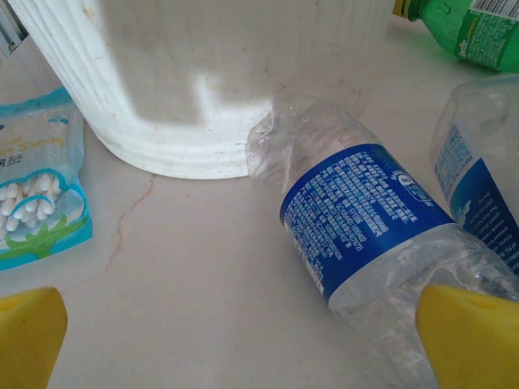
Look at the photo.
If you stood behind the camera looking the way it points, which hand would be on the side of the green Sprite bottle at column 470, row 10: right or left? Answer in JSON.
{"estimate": "right"}
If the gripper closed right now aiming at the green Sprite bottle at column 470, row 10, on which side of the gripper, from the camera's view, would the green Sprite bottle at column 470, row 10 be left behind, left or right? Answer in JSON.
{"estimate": "right"}
